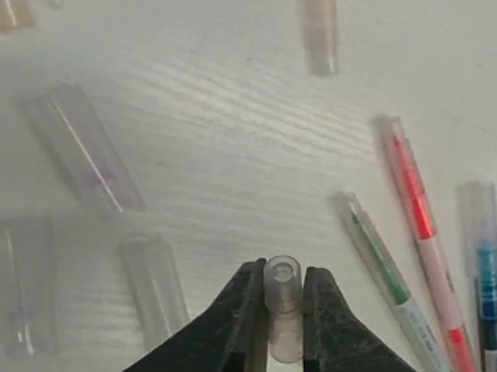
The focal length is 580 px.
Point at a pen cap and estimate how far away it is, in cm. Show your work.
Location: (63, 116)
Edges: (49, 93), (115, 213)
Size in the image = √((115 − 49)² + (213 − 93)²) = 137 px
Physical size ≈ 4.0 cm
Depth = focal length × physical size ÷ size in the image = 580 × 4.0 ÷ 137 = 16.9 cm
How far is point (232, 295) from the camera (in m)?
0.118
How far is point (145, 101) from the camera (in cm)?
18.0
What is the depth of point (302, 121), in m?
0.210
